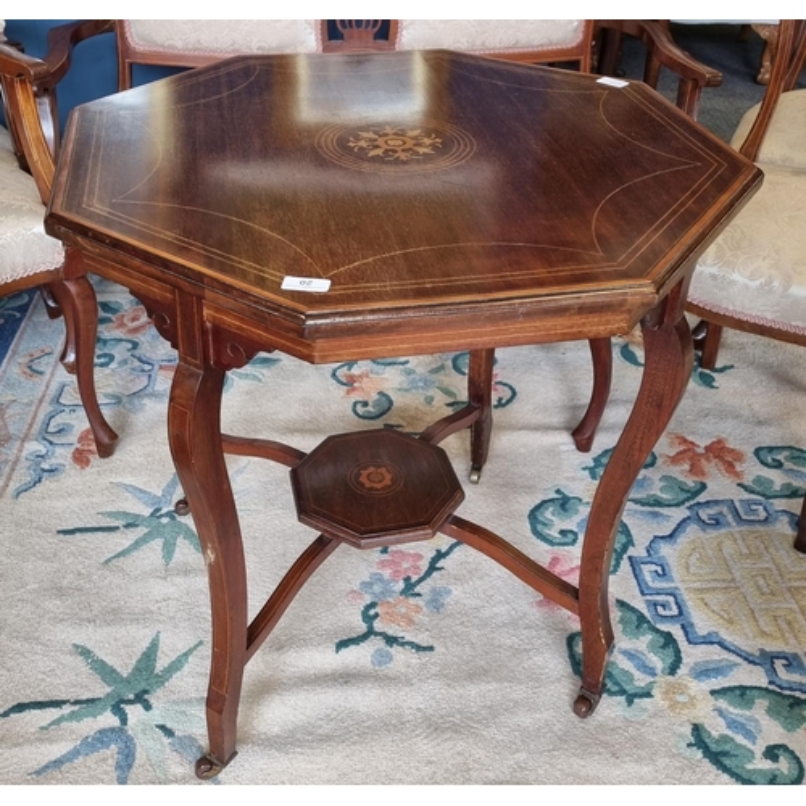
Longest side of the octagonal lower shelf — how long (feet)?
0.7 feet

